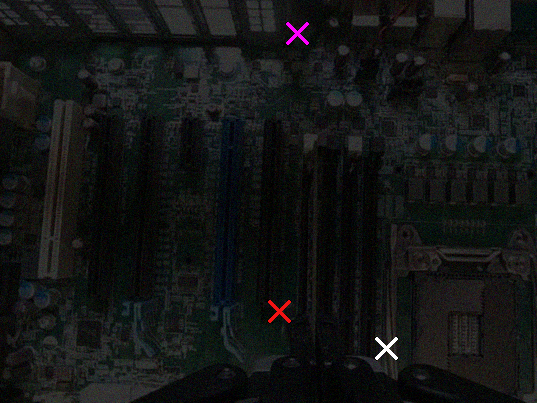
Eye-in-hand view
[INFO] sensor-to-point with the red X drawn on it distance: 19.2 cm
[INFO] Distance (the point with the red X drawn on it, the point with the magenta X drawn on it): 14.3 cm
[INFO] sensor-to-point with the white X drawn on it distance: 18.5 cm
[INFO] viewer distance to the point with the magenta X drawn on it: 21.2 cm
